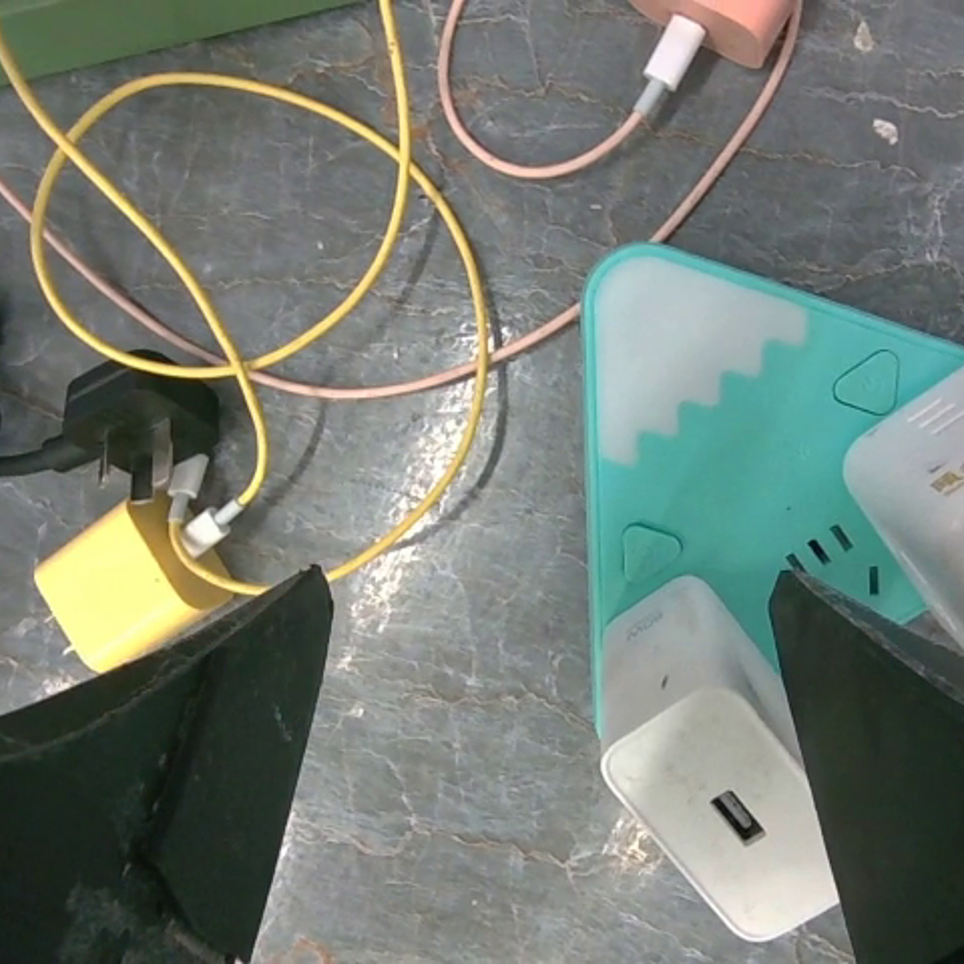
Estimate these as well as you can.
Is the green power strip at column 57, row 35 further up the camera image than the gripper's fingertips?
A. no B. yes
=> B.
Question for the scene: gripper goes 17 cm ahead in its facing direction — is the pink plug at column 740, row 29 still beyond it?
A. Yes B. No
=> B.
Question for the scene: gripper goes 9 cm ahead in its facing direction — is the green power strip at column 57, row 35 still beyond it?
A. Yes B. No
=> A.
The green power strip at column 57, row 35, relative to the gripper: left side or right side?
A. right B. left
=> B.
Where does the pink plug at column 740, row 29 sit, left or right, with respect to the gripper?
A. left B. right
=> B.
